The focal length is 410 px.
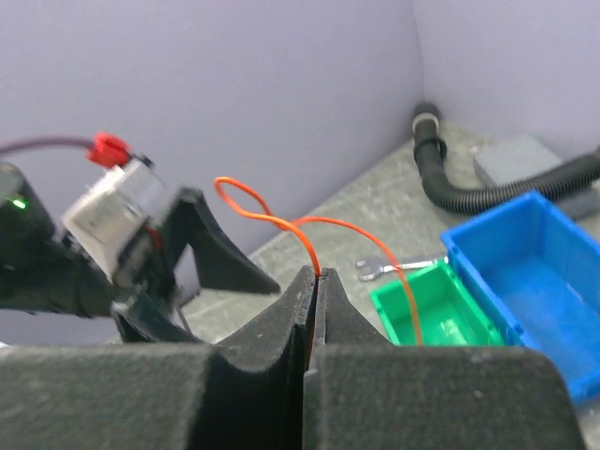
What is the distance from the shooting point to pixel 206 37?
644 mm

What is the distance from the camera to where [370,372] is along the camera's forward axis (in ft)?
0.103

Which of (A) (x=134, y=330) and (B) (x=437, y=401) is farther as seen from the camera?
(A) (x=134, y=330)

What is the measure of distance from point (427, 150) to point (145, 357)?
2.614 ft

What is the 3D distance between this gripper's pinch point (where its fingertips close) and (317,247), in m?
0.639

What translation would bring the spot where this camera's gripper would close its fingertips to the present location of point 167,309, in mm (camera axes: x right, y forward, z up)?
(-110, 180, -49)

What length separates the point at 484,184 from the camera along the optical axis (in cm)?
73.5

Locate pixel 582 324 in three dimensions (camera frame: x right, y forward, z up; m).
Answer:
(0.374, 0.505, -0.132)

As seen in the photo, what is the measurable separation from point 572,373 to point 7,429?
595 mm

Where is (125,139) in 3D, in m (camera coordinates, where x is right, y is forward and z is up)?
(-0.271, 0.655, 0.134)

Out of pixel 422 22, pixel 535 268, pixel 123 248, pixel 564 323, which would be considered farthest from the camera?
pixel 422 22

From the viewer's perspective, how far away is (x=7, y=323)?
27.05 inches

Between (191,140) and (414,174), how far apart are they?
17.35 inches

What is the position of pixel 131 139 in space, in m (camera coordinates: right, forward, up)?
(-0.262, 0.659, 0.135)

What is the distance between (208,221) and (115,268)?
97 mm

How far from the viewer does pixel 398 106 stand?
902 mm

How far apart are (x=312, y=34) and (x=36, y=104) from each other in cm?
44.6

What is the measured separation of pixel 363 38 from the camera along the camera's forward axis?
781mm

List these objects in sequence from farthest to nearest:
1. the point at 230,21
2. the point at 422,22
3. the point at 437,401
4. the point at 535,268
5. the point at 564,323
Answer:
the point at 422,22 > the point at 230,21 > the point at 535,268 > the point at 564,323 > the point at 437,401

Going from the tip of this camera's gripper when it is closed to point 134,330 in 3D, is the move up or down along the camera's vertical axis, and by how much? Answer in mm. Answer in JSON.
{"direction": "down", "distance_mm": 46}

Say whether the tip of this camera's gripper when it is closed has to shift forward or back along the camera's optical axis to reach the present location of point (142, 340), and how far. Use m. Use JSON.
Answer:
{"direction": "forward", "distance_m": 0.112}

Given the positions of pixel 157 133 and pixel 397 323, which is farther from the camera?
pixel 157 133

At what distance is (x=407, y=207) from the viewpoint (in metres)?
0.771

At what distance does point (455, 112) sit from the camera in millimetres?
872

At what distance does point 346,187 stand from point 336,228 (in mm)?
122

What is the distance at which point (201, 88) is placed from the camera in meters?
0.675
